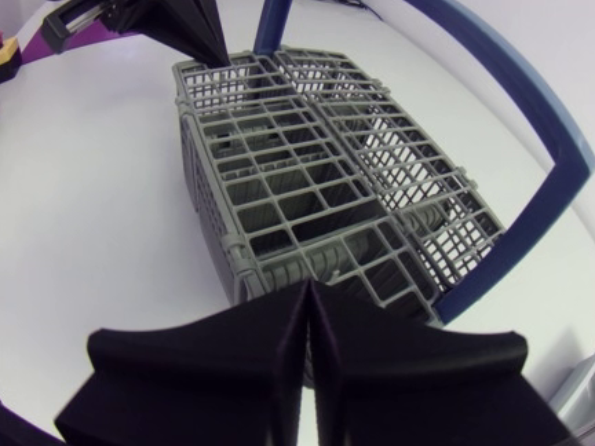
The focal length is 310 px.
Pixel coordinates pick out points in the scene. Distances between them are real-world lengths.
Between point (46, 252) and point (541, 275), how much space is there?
21.23 inches

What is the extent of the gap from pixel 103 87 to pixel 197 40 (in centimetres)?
27.5

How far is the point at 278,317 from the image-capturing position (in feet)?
0.22

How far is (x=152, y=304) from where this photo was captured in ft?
0.70

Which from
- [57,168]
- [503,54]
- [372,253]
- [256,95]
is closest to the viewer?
[503,54]

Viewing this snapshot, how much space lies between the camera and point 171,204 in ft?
0.87

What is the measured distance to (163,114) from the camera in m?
0.33

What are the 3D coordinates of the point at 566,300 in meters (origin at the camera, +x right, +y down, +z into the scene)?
(0.350, 0.110, 0.289)

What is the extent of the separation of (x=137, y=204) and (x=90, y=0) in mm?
182

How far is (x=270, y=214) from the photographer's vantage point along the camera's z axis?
148mm

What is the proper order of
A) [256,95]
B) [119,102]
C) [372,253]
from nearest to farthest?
1. [372,253]
2. [256,95]
3. [119,102]

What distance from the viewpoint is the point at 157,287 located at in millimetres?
223

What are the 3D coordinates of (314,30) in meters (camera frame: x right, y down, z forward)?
(0.032, -0.396, 0.560)

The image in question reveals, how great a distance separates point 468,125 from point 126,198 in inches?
20.49

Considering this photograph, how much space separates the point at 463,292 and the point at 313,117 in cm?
12.9

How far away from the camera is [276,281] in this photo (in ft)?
0.40

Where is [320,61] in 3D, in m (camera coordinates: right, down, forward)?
(0.016, -0.121, 0.212)

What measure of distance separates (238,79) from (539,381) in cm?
39.7

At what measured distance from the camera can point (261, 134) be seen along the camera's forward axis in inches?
6.37

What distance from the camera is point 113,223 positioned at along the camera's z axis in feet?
0.80

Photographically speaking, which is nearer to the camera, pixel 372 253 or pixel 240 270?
pixel 240 270

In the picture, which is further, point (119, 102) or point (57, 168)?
point (119, 102)

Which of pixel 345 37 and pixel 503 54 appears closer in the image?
pixel 503 54
